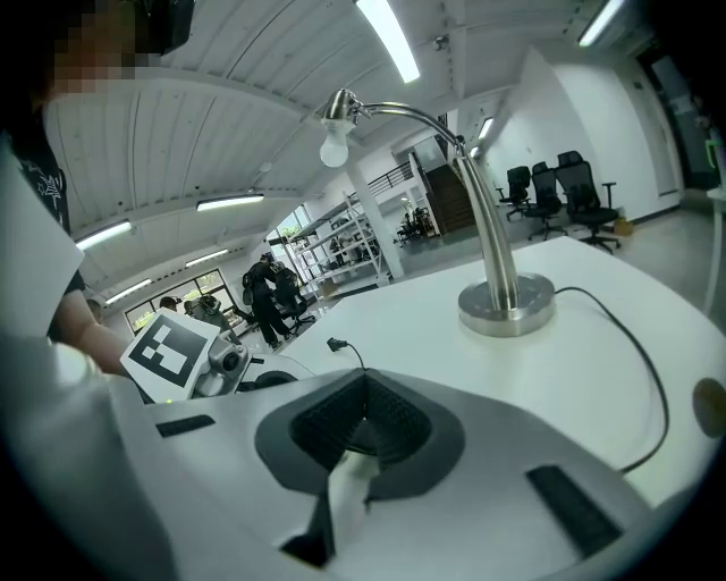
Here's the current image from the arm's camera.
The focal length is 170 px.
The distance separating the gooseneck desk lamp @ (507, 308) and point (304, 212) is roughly 5.28 metres.
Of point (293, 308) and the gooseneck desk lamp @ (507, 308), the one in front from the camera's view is the gooseneck desk lamp @ (507, 308).
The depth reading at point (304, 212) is 4.59 metres.
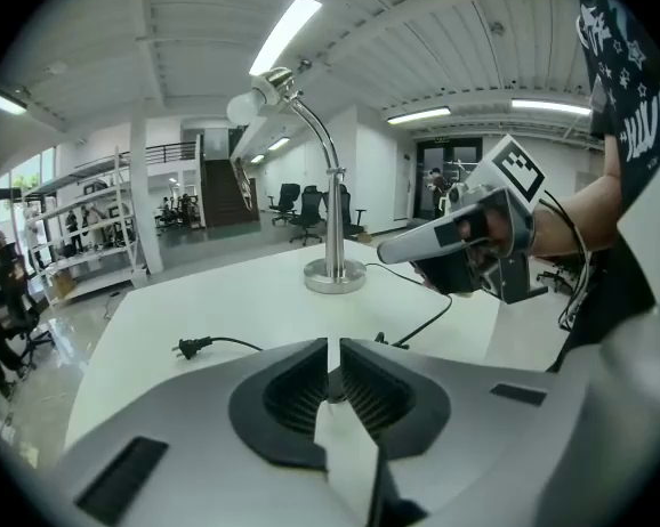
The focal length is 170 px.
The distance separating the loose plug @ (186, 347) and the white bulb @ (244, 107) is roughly 0.36 metres.
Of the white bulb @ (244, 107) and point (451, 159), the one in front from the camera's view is the white bulb @ (244, 107).
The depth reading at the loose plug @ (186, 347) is 0.18 metres.
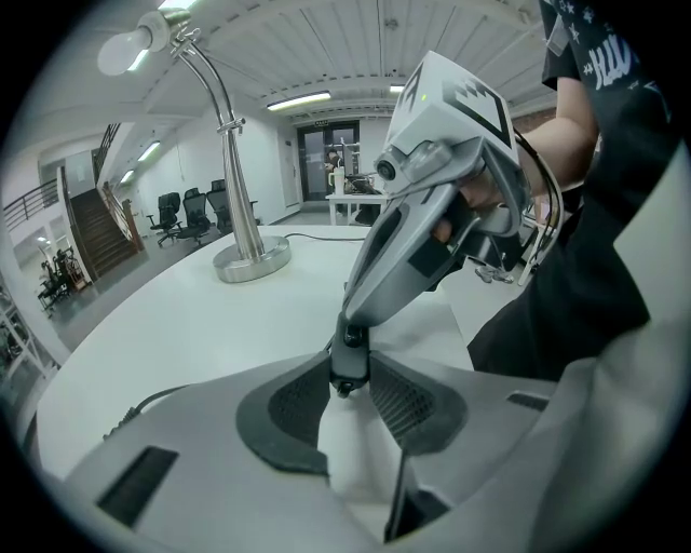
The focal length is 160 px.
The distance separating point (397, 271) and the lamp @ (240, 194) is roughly 0.28 metres.
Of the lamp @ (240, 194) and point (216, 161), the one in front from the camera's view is the lamp @ (240, 194).
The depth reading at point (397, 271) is 0.09 metres.
